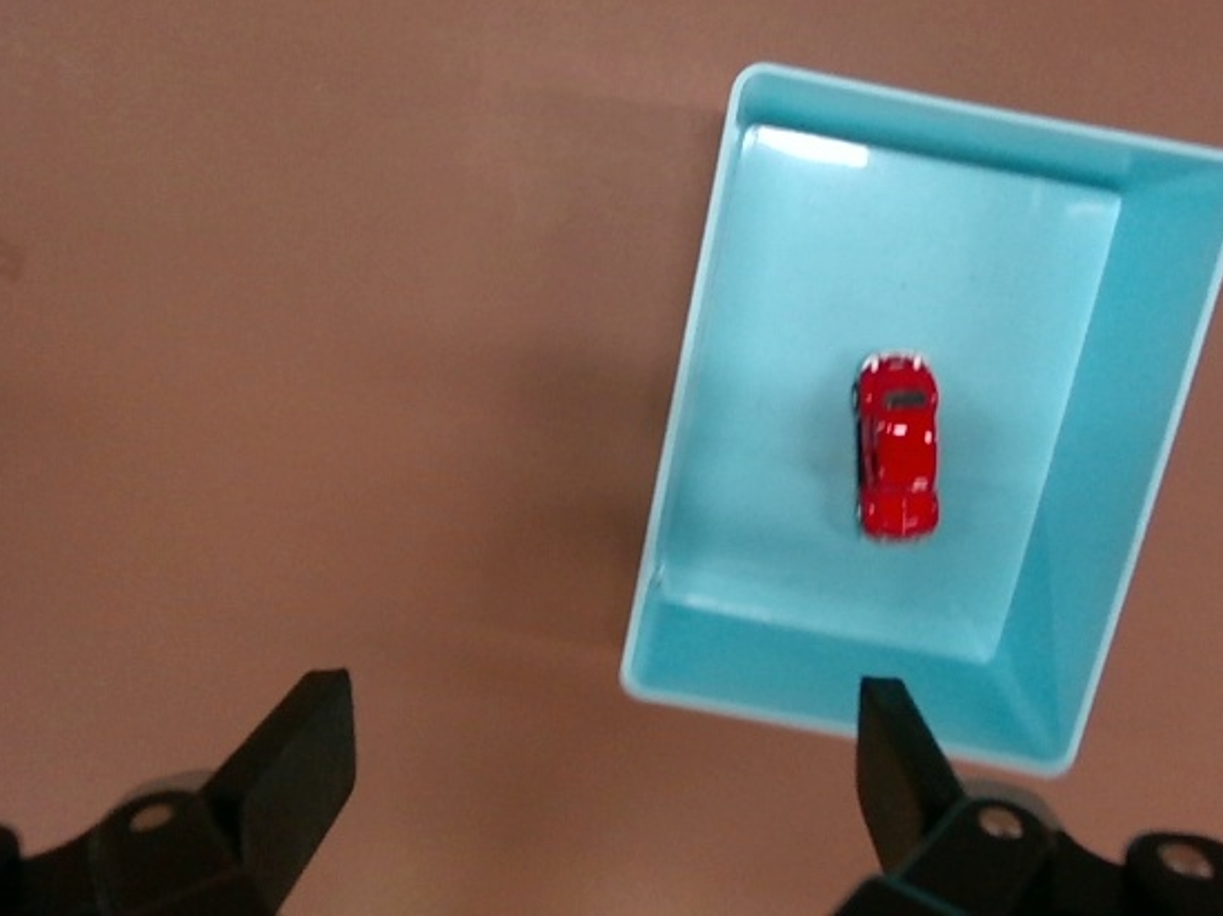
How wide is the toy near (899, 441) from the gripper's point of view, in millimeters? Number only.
42
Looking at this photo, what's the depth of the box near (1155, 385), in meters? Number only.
0.424
